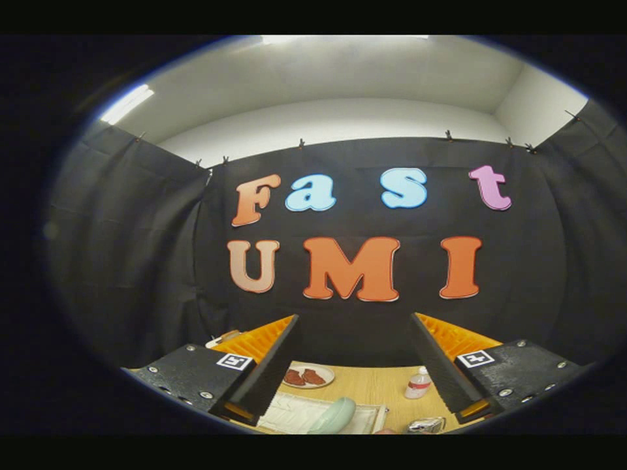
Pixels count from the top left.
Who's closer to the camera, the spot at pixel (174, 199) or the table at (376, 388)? table at (376, 388)
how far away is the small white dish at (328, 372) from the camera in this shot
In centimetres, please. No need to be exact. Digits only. 64
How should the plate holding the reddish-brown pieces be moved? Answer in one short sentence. Keep it level so the pieces don't slide off.
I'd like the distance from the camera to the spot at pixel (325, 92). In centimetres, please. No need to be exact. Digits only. 174
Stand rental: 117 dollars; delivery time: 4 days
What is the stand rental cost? 117 dollars
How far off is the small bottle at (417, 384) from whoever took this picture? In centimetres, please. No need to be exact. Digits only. 43
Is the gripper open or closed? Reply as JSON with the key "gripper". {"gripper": "open"}
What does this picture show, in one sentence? A fisheye view from a gripper shows a wooden table with a few items on it, in front of a black curtain decorated with large colorful letters.
